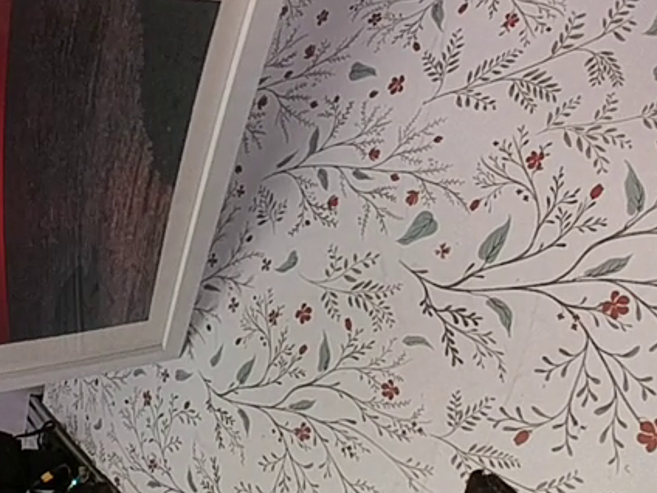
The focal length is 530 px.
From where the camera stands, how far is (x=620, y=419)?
0.827 feet

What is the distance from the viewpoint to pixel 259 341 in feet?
1.496

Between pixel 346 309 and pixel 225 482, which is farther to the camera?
pixel 225 482

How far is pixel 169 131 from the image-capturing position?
33.5cm

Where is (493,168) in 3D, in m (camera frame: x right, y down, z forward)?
(0.111, -0.052, 0.342)

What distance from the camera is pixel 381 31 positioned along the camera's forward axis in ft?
1.432

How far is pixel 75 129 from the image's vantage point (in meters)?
0.290

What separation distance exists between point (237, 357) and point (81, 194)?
0.715ft

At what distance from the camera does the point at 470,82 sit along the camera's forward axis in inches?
14.44

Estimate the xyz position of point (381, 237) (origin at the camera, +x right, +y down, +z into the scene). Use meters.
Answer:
(0.040, -0.006, 0.393)

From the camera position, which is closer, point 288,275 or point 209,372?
point 288,275

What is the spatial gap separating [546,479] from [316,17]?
1.487 feet

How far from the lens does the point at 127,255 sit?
1.260 feet

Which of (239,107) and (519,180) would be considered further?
(239,107)

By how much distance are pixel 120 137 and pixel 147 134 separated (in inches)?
0.76

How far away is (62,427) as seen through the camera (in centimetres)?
71.1

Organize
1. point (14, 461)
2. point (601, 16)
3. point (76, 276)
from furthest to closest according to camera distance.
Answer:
point (14, 461) > point (76, 276) > point (601, 16)

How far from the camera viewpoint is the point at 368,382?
1.222 feet

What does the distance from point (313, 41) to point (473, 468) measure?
406 mm

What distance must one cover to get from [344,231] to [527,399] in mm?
194

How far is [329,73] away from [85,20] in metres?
0.261

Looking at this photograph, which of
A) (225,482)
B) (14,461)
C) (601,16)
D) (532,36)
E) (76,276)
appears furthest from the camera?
(14,461)

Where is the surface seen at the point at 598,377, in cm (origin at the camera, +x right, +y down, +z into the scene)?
(15.3, 7.3, 26.7)
